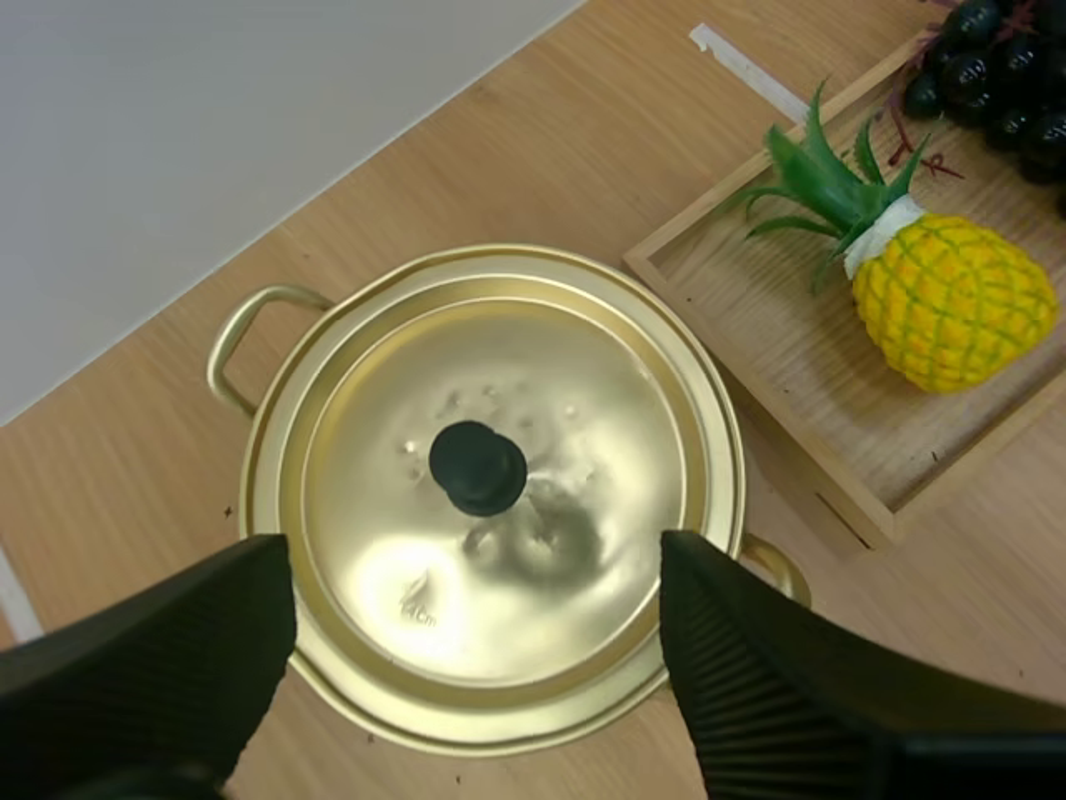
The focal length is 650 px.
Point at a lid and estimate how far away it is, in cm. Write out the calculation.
Pixel: (502, 584)
Opposite edges: (411, 262), (586, 734)
Span in pixels = √((586 − 411)² + (734 − 262)²) = 503 px
Actual span ≈ 16.9 cm
Depth = focal length × actual span / span in pixels = 650 × 16.9 / 503 = 21.8 cm
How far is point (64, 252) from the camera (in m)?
0.283
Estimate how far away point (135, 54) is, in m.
0.241
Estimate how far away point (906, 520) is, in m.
0.245
